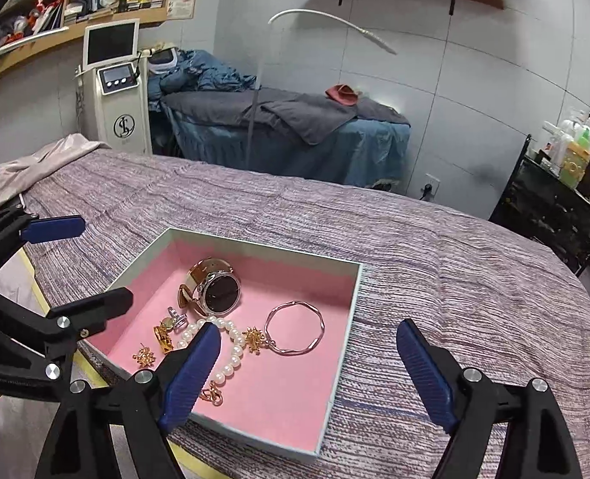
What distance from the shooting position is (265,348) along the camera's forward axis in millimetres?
197

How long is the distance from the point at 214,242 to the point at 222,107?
1083mm

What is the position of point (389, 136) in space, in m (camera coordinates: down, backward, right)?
(-0.392, -0.885, 0.350)

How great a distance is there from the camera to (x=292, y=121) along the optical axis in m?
0.787

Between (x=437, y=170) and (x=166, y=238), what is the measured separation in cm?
126.9

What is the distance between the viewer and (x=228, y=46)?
6.416ft

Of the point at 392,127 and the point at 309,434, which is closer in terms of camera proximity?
the point at 309,434

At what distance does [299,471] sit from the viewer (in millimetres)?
115

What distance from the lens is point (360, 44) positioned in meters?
1.133

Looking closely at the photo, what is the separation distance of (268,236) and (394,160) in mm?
850

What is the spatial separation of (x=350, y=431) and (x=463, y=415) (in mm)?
119

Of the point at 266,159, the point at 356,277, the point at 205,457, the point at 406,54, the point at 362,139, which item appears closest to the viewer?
the point at 205,457

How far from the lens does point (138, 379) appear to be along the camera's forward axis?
6.5cm

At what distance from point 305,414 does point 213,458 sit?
73 mm

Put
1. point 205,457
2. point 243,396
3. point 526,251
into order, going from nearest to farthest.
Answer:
1. point 205,457
2. point 243,396
3. point 526,251

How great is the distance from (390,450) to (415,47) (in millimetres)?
1453

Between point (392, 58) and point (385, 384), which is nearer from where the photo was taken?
point (385, 384)

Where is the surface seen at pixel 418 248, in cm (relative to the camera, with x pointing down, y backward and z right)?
(0.9, -28.4, 14.5)

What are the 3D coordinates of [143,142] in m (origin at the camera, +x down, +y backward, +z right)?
(-0.581, -1.283, -0.901)

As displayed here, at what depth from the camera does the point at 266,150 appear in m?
0.866

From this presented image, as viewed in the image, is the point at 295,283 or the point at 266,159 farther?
the point at 266,159

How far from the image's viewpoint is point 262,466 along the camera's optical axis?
0.117 m

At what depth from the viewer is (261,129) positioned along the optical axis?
83.2cm
